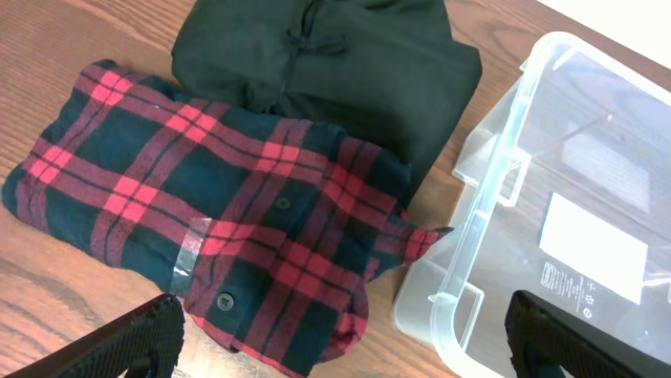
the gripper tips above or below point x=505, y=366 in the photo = above
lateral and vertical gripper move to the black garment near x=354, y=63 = right: 2 cm; up: 4 cm
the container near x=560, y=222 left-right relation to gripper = right
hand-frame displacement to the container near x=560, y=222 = right: 24 cm; down: 12 cm; forward: 24 cm
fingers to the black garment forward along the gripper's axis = 27 cm
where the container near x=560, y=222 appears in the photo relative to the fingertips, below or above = above
